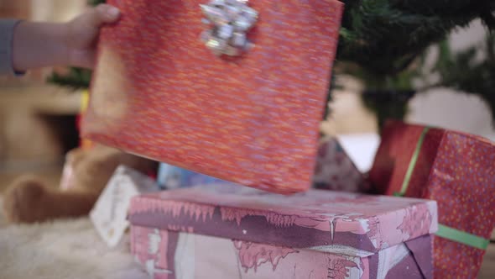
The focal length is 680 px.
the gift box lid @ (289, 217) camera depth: 70.6 centimetres
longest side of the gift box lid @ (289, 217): 33.0 centimetres
